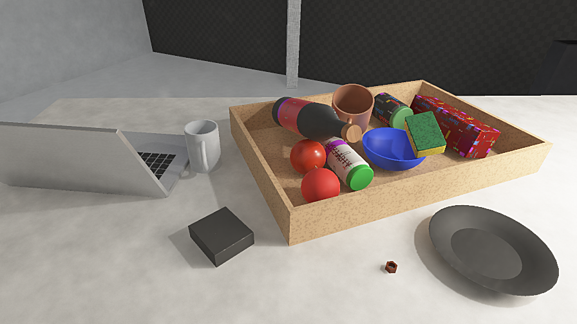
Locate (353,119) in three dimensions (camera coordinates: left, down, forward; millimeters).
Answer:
(-139, -90, 682)

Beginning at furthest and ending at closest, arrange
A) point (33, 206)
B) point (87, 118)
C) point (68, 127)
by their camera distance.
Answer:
point (87, 118) → point (33, 206) → point (68, 127)

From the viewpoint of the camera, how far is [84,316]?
0.420 m

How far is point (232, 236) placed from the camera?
1.651 ft

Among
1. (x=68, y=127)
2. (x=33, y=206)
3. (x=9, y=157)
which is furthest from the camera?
(x=33, y=206)

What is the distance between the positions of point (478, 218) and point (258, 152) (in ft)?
1.371

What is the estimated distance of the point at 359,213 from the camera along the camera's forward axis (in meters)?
0.547

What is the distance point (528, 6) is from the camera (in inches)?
85.42

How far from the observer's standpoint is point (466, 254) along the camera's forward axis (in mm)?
515

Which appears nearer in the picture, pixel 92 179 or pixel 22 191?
pixel 92 179

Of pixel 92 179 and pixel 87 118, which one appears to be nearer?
pixel 92 179

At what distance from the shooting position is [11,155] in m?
0.521

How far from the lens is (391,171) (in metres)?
0.701

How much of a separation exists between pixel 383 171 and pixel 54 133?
0.594m

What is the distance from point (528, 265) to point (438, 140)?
0.839ft

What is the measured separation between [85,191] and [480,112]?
916mm

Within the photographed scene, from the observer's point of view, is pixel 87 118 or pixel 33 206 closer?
pixel 33 206

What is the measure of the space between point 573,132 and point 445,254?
700 mm

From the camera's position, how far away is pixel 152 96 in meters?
2.683

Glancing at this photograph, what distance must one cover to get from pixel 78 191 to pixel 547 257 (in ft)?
2.703

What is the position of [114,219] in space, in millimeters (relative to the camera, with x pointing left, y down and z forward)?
(307, 102, 565)

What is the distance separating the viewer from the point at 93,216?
56.9 centimetres

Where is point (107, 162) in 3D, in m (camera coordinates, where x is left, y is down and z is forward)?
(0.290, 0.002, 0.512)
